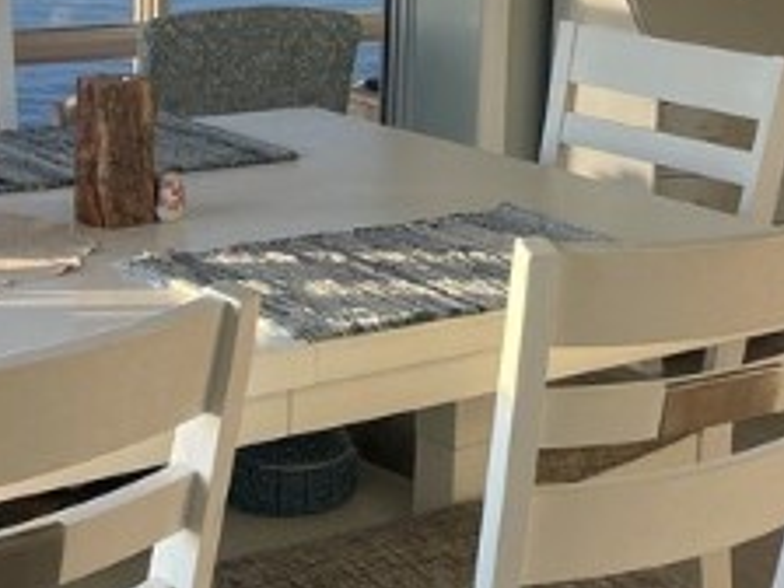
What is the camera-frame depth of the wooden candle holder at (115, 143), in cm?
226.4
